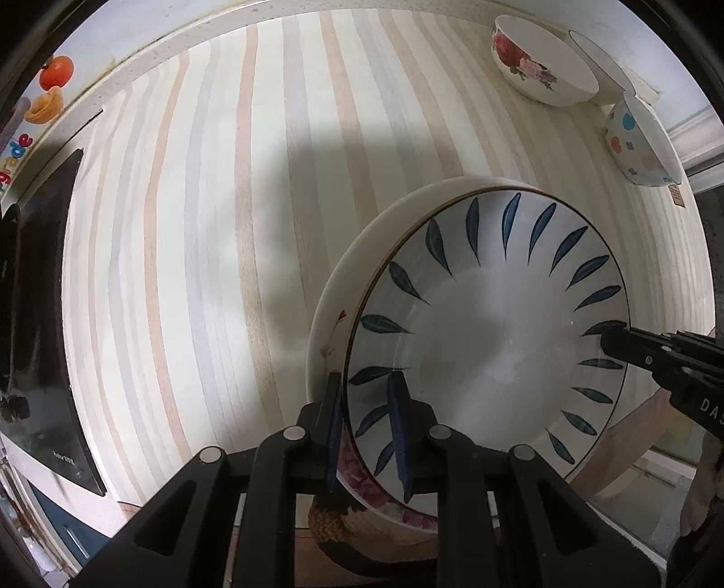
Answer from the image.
In terms of depth, which comes first from the camera: the point at 420,206 or the point at 208,229? Return JSON.
=> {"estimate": "point at 420,206"}
What's the length of the vector from the striped counter at 203,225 to the point at 420,206 (centimetres)? Return JSON.
=> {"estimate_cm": 13.5}
The point at 465,258 from the point at 429,275, distance (centimetres)? Return JSON.
=> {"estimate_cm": 2.1}
checking depth order, the point at 429,275 or the point at 192,263 nearer the camera? Return JSON.
=> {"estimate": "point at 429,275"}
Is the camera more than 6 cm away from the striped counter at 203,225? Return JSON.
=> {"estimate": true}
Depth reading at the point at 217,520 (centimetres)? Return JSON.
=> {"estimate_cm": 4.6}
